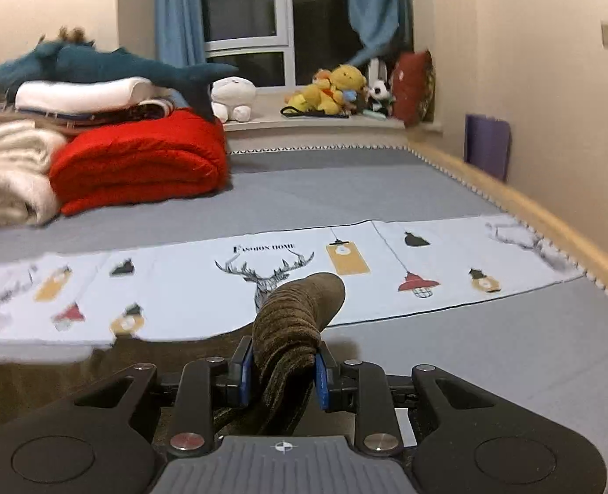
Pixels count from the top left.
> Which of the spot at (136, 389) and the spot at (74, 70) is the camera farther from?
the spot at (74, 70)
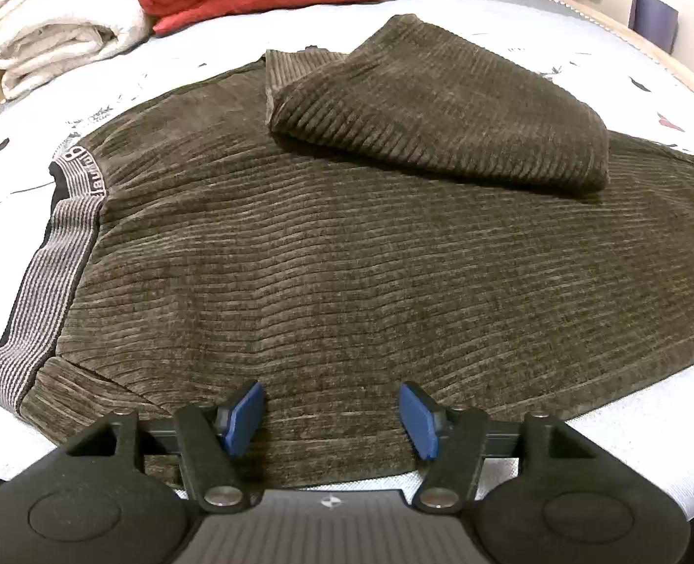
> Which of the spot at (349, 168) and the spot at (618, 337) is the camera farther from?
the spot at (349, 168)
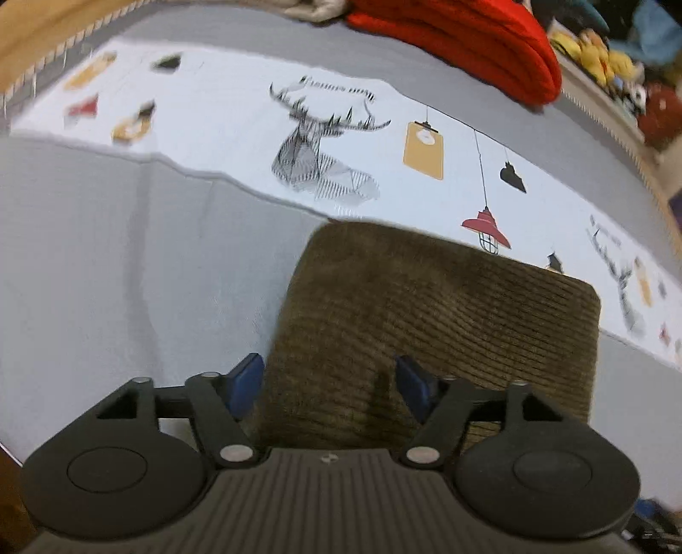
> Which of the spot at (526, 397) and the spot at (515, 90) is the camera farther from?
the spot at (515, 90)
